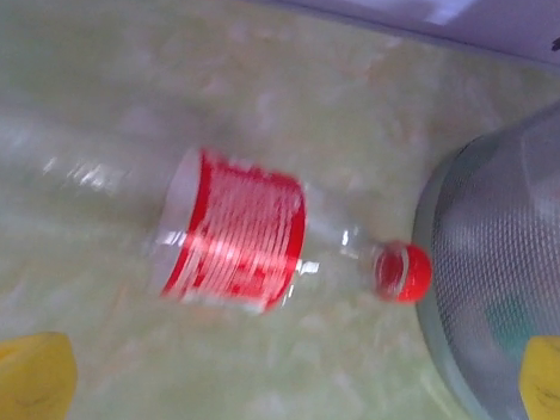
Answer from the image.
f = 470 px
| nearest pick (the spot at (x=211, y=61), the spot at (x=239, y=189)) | the spot at (x=239, y=189) |
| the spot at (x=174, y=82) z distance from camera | 9.6 inches |
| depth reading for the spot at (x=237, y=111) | 10.1 inches |
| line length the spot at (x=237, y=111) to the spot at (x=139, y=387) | 5.7 inches |
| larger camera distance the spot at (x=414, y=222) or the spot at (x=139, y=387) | the spot at (x=414, y=222) |
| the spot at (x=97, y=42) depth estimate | 9.0 inches |
